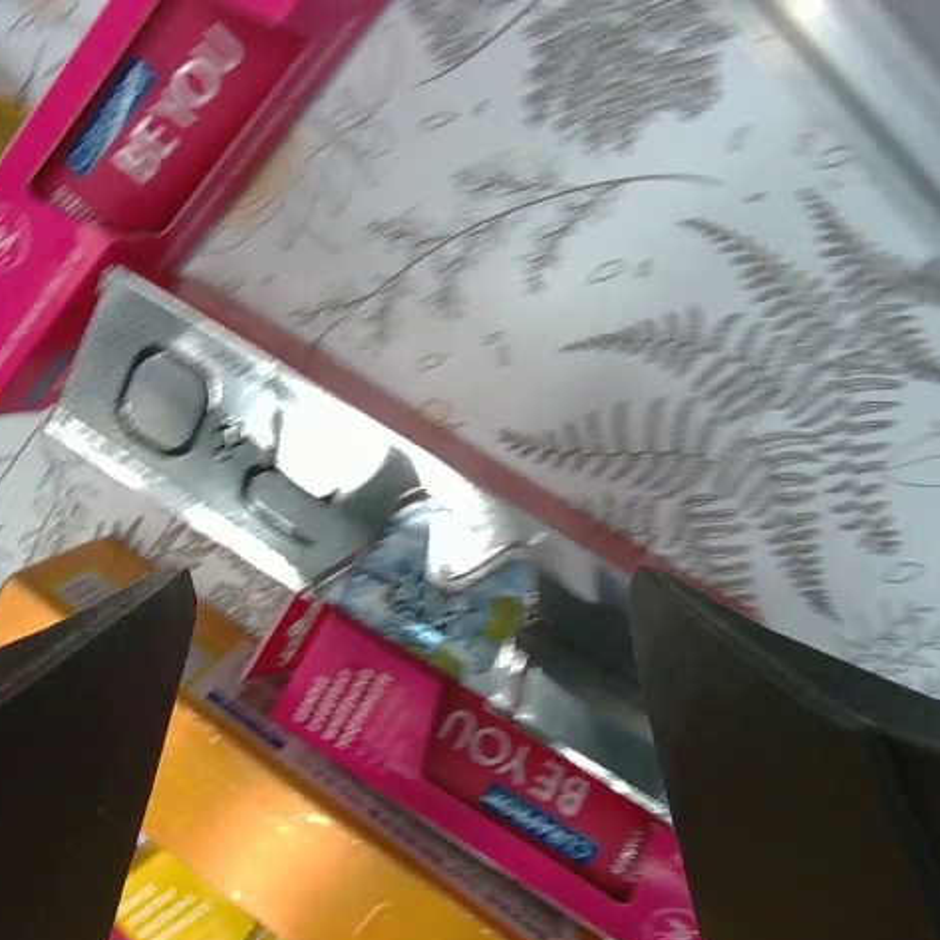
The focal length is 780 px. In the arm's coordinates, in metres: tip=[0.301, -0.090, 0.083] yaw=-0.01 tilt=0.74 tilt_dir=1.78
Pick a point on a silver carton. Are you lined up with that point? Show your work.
Silver carton: pixel (316, 477)
Where the gripper would land if lowered vertically: (439, 545)
Offset right in the picture ≈ -0.029 m
Offset up in the picture ≈ 0.015 m
Picture right, in the arm's axes = (cos(yaw), sin(yaw)) = (cos(-0.01), sin(-0.01)) = (1.000, -0.010)
Picture up, in the arm's axes = (-sin(yaw), cos(yaw)) = (0.010, 1.000)
Move = offset right × picture right + offset up × picture up = -0.029 × (1.000, -0.010) + 0.015 × (0.010, 1.000) = (-0.029, 0.015) m
Target = tip + move = (0.301, -0.090) + (-0.029, 0.015) = (0.272, -0.075) m
Distance to move = √((-0.029)² + 0.015²) = 0.033 m
Lined up (within 0.02 m)? 0.033 ≥ 0.02, so no
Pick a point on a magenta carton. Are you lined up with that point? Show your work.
Magenta carton: pixel (515, 768)
Where the gripper would land if lowered vertically: (439, 545)
Offset right in the picture ≈ 0.018 m
Offset up in the picture ≈ -0.062 m
Picture right, in the arm's axes = (cos(yaw), sin(yaw)) = (cos(-0.01), sin(-0.01)) = (1.000, -0.010)
Picture up, in the arm's axes = (-sin(yaw), cos(yaw)) = (0.010, 1.000)
Move = offset right × picture right + offset up × picture up = 0.018 × (1.000, -0.010) + (-0.062) × (0.010, 1.000) = (0.017, -0.062) m
Target = tip + move = (0.301, -0.090) + (0.017, -0.062) = (0.318, -0.152) m
Distance to move = √(0.017² + (-0.062)²) = 0.064 m
Lined up (within 0.02 m)? 0.064 ≥ 0.02, so no
